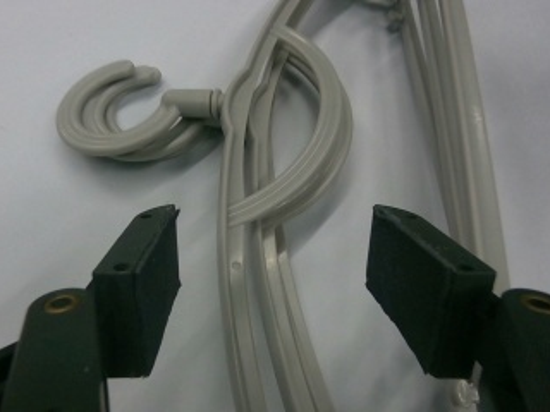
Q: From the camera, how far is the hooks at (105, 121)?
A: 0.186 meters.
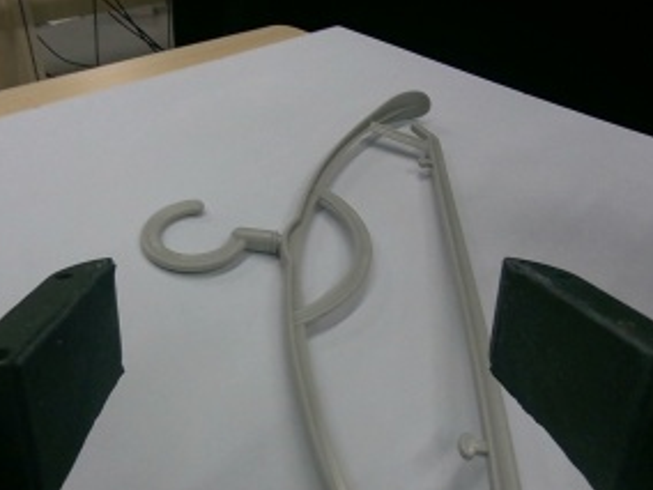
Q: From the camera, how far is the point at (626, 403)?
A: 0.075 meters.
